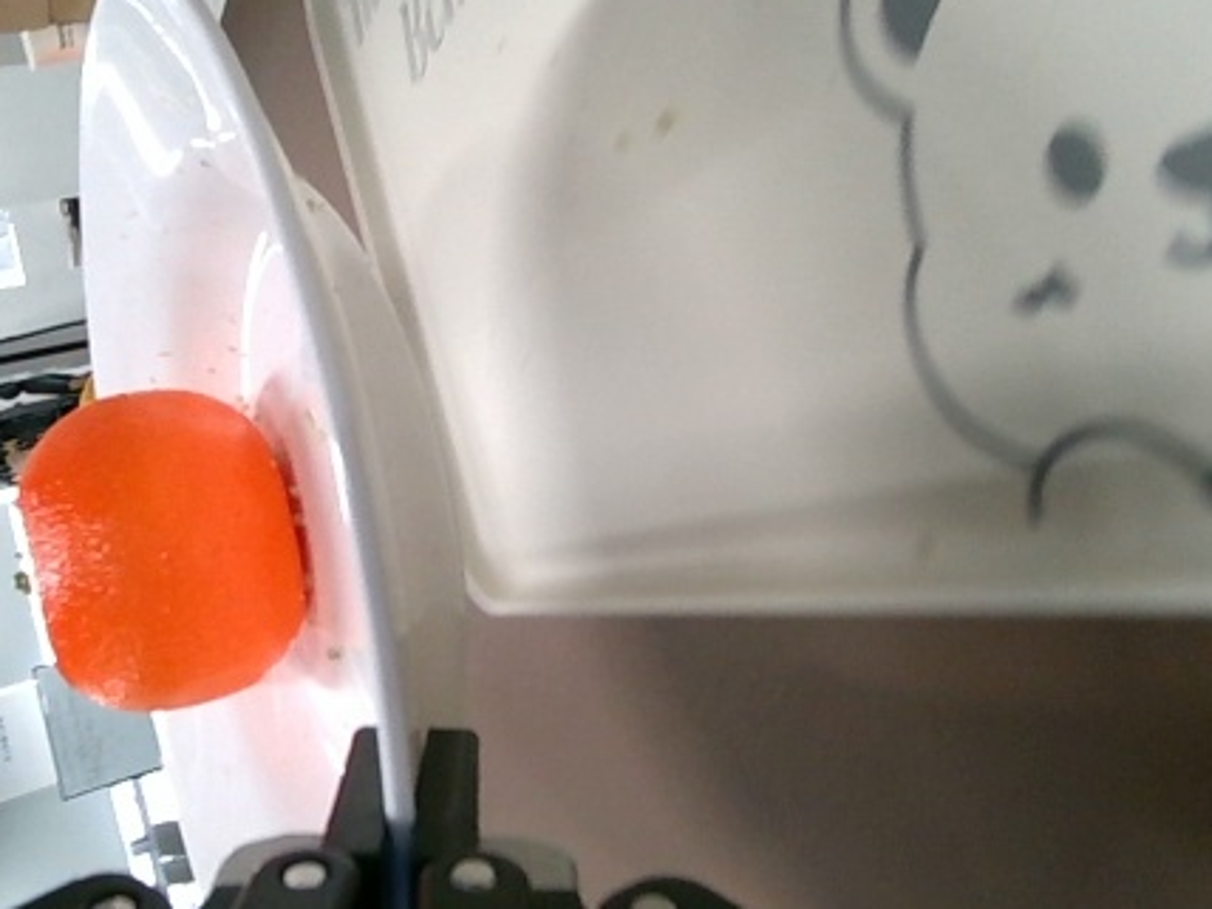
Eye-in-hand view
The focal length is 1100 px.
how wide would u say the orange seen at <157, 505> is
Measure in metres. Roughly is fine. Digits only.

0.05

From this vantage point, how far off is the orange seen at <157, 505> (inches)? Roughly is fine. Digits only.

9

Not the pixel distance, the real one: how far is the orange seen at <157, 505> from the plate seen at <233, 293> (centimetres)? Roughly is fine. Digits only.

6

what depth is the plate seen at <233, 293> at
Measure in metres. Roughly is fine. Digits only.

0.25

